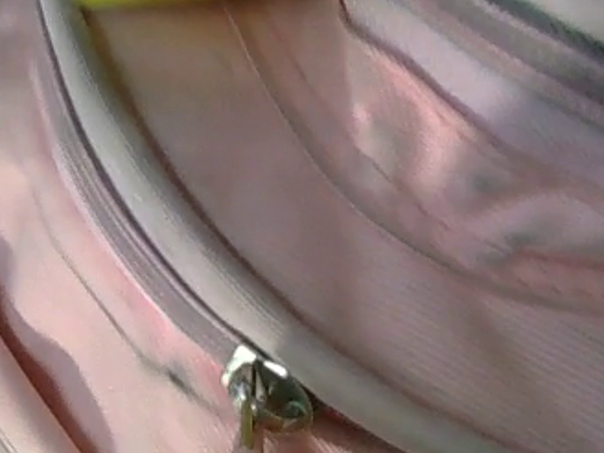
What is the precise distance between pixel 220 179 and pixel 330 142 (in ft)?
0.05

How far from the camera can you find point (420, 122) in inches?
3.86

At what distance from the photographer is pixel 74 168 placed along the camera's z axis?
110 mm

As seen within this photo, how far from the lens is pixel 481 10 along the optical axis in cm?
9.2

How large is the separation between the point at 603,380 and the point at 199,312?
5.2 cm

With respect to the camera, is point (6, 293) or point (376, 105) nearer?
point (376, 105)

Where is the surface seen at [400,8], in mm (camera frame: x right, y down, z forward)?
(13, -29, 98)

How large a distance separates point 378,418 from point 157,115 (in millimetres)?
52

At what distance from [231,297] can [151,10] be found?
0.05 m

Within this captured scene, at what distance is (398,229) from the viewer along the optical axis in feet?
0.32

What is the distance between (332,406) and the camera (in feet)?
0.31

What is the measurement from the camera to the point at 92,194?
0.352 ft

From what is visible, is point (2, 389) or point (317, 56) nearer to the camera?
point (317, 56)

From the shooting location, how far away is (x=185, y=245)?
9.5 cm

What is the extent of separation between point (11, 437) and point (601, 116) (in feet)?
0.36

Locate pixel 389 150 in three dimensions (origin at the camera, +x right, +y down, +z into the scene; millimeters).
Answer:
(12, -10, 100)

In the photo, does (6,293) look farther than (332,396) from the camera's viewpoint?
Yes

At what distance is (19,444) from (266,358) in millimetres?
61

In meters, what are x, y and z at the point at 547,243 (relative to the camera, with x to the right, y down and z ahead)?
(0.031, 0.002, 0.096)

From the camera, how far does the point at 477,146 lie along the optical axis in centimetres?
9.6

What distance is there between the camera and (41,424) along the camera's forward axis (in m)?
0.13
